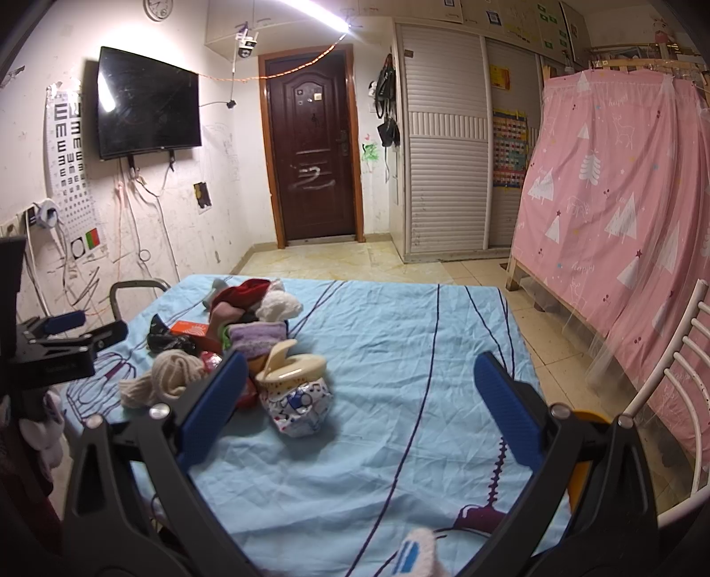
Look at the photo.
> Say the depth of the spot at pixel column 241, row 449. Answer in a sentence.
The z-distance from the camera to the spot at pixel column 241, row 449 is 17.8 cm.
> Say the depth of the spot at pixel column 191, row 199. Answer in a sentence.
The z-distance from the camera to the spot at pixel column 191, row 199 is 157.2 cm.
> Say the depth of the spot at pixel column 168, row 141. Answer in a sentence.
The z-distance from the camera to the spot at pixel column 168, row 141 is 113.1 cm.
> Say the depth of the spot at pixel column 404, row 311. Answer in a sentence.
The z-distance from the camera to the spot at pixel column 404, row 311 is 35.4 cm.
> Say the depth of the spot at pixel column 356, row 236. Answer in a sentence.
The z-distance from the camera to the spot at pixel column 356, row 236 is 285.5 cm.
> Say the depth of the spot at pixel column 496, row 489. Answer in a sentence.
The z-distance from the camera to the spot at pixel column 496, row 489 is 13.8 cm.
